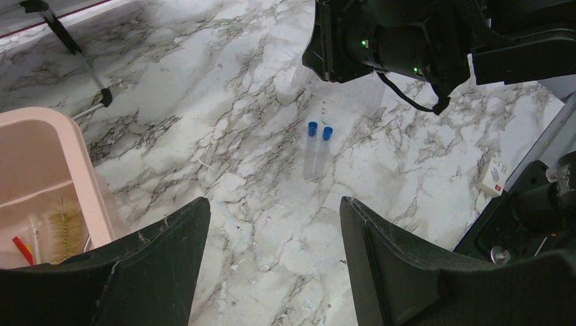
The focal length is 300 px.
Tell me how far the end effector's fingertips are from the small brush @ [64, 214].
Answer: 30.2 centimetres
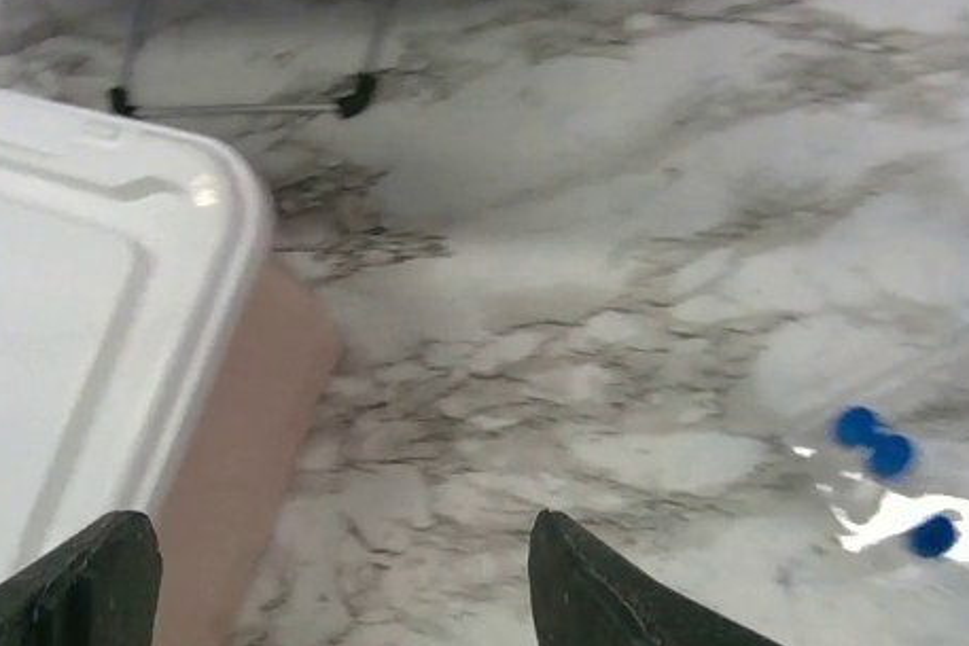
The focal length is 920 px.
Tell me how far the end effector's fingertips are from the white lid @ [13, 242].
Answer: 22.2 centimetres
